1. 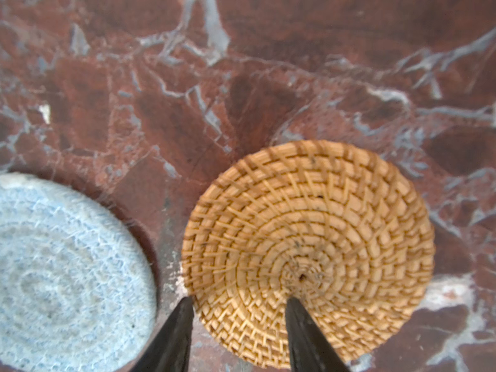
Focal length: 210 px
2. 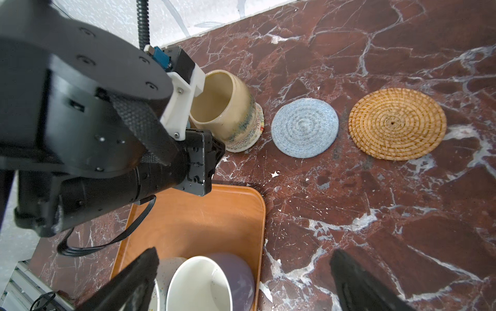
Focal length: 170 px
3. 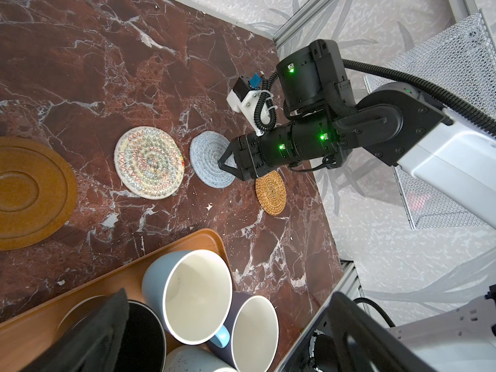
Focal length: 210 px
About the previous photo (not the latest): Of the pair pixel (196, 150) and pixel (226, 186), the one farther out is pixel (226, 186).
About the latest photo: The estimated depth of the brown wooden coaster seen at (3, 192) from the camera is 187 millimeters.
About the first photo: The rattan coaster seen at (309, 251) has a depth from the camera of 92 millimeters.
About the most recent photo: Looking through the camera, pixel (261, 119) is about 314 millimeters away.
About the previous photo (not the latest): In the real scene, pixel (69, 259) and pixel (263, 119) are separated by 581 millimeters, point to point.
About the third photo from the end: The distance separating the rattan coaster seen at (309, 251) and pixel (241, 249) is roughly 29 millimeters.
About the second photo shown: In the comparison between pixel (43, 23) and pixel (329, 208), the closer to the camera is pixel (43, 23).
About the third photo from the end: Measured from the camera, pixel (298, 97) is 79 millimeters away.
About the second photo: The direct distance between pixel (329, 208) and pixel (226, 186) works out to 165 millimeters.
